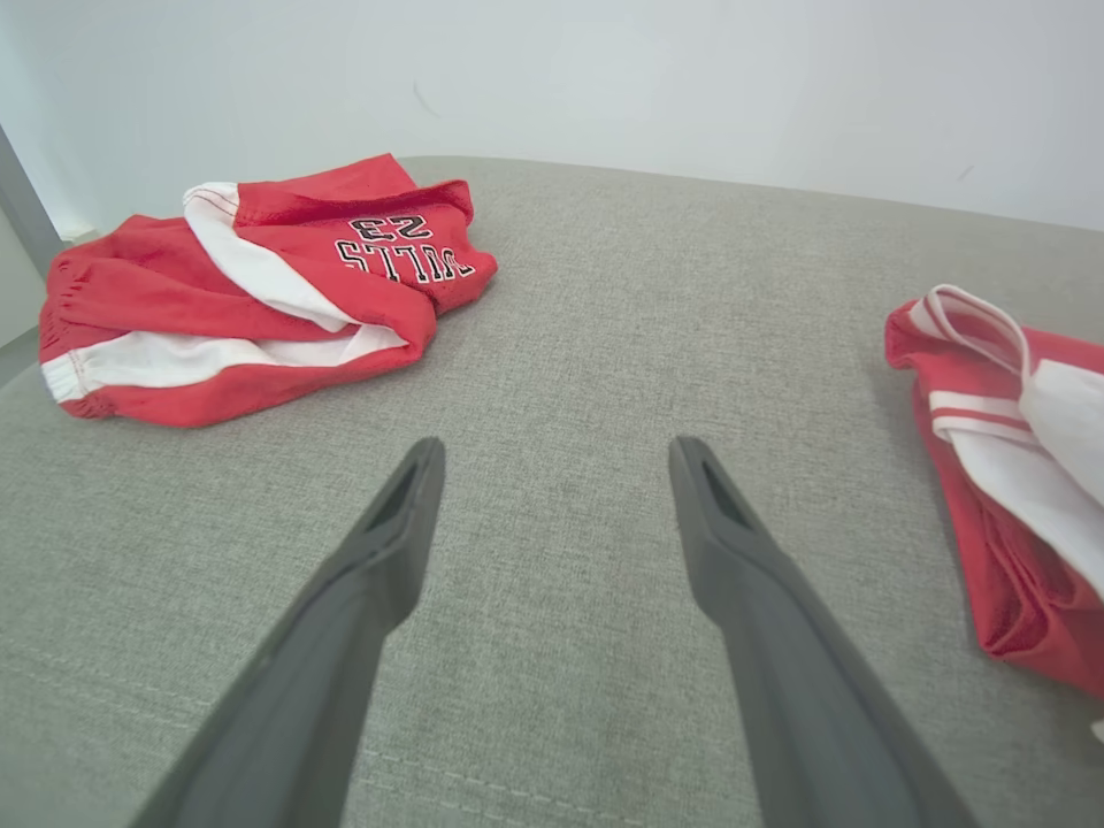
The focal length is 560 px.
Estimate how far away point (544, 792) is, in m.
0.154
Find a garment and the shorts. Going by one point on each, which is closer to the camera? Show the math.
Garment: pixel (978, 551), depth: about 17.6 cm
Shorts: pixel (275, 276), depth: about 23.2 cm
Comparison: 17.6 < 23.2
Closer: garment
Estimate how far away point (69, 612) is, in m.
0.188
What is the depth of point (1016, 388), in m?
0.183
